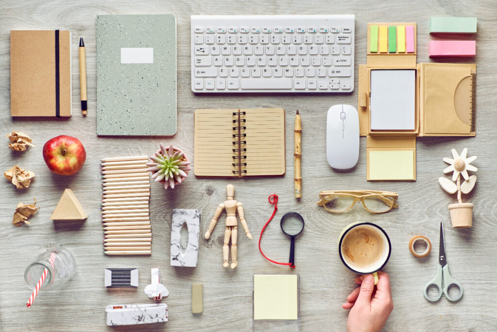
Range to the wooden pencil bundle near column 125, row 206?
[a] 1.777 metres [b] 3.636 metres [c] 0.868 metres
c
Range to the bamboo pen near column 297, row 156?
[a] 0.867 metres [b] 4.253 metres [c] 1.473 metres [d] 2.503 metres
a
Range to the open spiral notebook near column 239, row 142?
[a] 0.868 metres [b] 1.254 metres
a
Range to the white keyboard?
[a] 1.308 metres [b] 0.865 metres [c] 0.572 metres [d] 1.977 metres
b
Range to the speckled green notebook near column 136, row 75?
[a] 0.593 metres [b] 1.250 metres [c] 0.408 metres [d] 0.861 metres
d
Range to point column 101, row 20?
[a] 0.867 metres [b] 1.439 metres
a
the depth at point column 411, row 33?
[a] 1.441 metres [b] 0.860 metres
b
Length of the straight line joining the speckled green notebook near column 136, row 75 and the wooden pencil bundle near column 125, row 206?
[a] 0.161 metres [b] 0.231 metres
b
